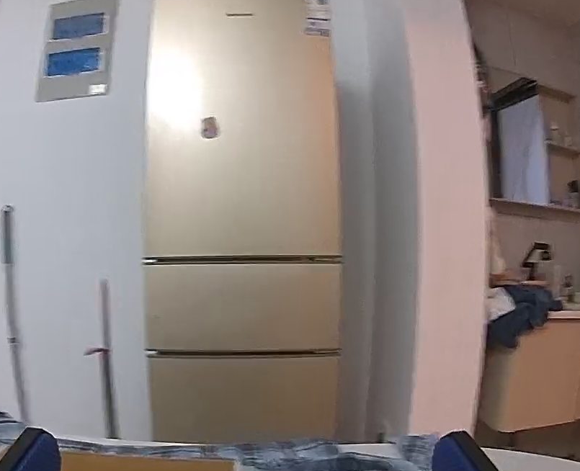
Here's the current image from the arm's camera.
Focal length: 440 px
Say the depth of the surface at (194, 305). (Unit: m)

1.13

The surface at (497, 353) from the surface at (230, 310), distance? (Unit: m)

0.90

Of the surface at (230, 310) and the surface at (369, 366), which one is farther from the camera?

surface at (369, 366)

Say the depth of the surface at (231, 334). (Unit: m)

1.13

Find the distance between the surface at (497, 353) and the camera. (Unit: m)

1.33

